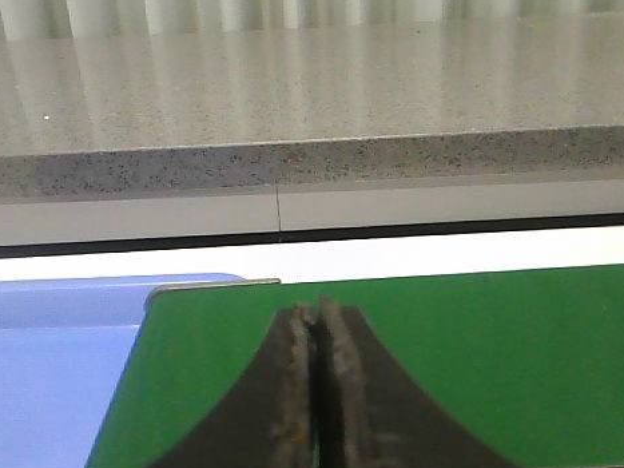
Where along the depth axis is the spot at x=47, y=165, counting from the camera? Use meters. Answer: 0.553 m
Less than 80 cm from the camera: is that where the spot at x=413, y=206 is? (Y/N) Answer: Y
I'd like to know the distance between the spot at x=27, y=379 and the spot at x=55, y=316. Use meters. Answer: 0.057 m
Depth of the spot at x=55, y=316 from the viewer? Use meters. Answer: 0.476 m
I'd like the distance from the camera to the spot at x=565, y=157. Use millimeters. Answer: 556 mm
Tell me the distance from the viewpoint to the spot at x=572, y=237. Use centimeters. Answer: 56.8 cm
